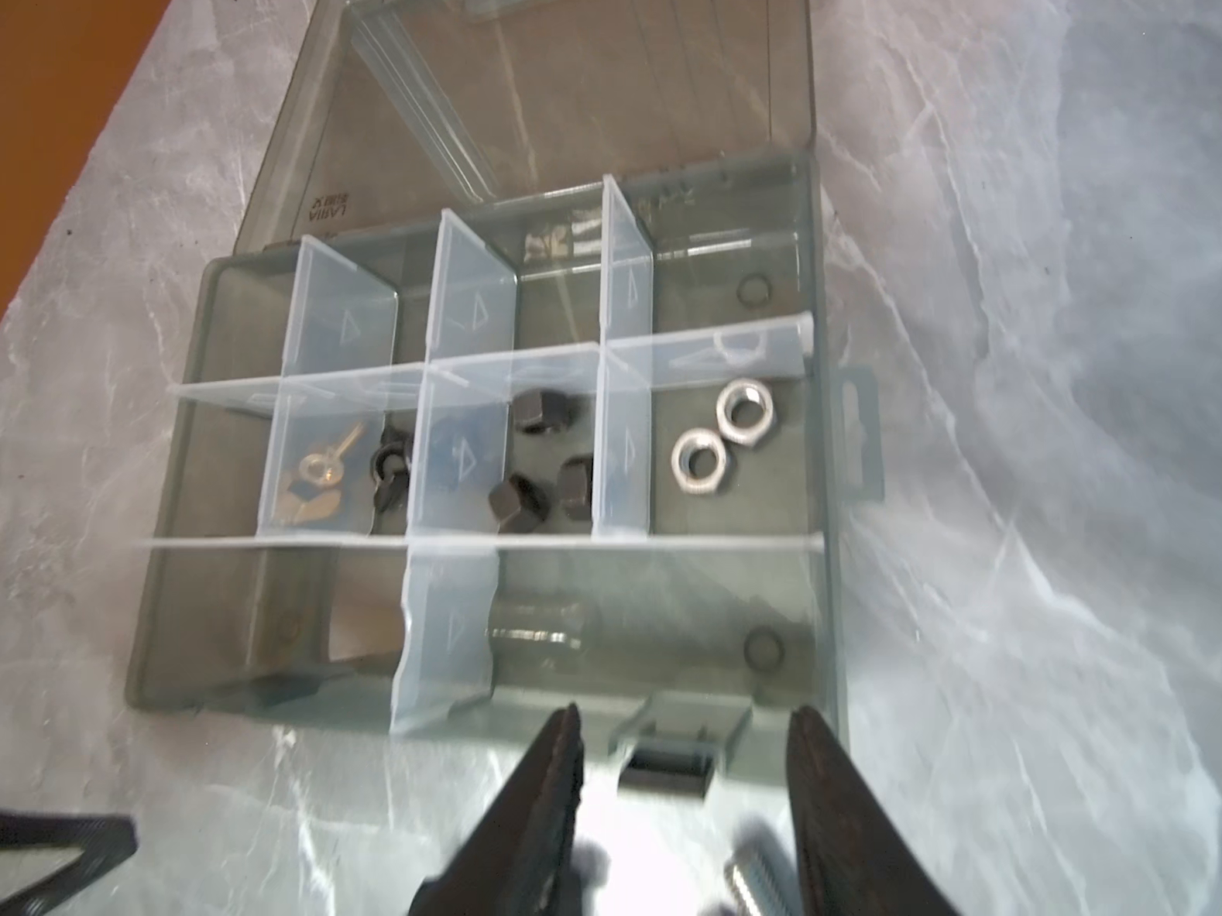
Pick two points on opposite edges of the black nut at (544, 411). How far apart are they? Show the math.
Actual size ~ 2.5 cm
Edges: (511, 411), (571, 411)
Apparent size = 571 - 511 = 60 px
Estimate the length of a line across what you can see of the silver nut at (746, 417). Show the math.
Actual size ~ 2.6 cm
Edges: (746, 379), (746, 446)
Apparent size = 446 - 379 = 67 px
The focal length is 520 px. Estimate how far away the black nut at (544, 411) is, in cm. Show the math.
Depth = focal length * actual size / apparent size = 520 * 2.5 / 60 = 21.7 cm
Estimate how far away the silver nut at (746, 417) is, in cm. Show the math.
Depth = focal length * actual size / apparent size = 520 * 2.6 / 67 = 20.2 cm
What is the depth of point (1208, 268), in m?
0.188
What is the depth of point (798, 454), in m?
0.213
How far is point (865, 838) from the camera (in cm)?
6.4
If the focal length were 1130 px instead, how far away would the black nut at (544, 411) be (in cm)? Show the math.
Depth = focal length * actual size / apparent size = 1130 * 2.5 / 60 = 47.1 cm
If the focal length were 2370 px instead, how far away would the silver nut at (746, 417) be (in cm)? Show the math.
Depth = focal length * actual size / apparent size = 2370 * 2.6 / 67 = 92.0 cm
